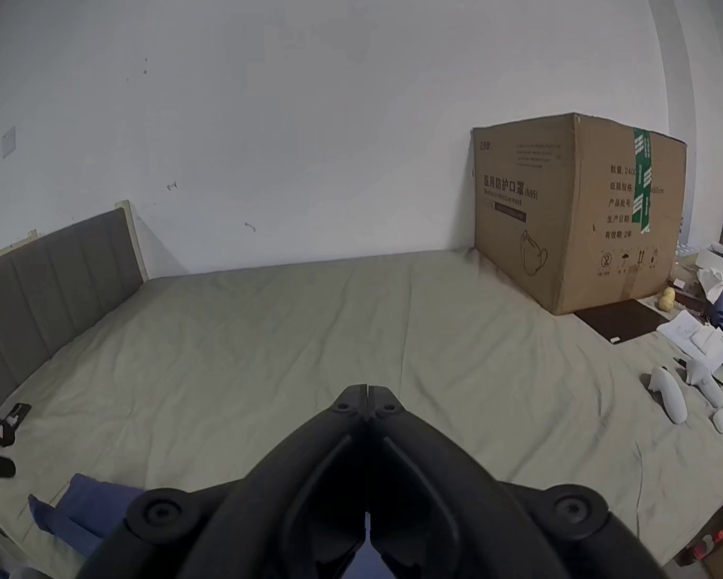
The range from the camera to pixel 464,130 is 39.8 inches.
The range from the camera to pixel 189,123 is 37.1 inches.
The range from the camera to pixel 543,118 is 22.2 inches.
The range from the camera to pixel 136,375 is 21.6 inches.
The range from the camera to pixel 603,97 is 34.7 inches.
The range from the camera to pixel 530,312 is 27.0 inches.
